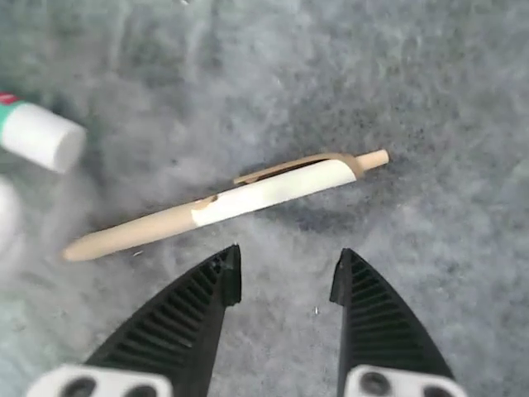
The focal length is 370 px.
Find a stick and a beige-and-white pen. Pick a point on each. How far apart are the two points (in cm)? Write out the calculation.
Stick: pixel (37, 136), depth ≈ 14.7 cm
Beige-and-white pen: pixel (232, 201), depth ≈ 15.3 cm
Offset in the image plane ≈ 8.0 cm
Depth offset = 15.3 - 14.7 = 0.6 cm
Total distance = √(offset in the image plane² + depth offset²) = √(8.0² + 0.6²) = 8.0 cm
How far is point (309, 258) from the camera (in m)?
0.164
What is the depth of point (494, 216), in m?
0.148
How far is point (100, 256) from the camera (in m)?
0.176
